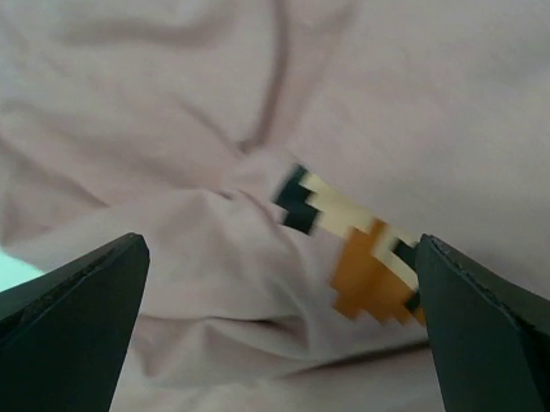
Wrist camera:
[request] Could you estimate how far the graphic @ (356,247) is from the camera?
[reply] 0.212 m.
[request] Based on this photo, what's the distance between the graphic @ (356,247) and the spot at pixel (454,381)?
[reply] 0.099 m.
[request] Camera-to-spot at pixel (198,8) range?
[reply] 0.238 m.
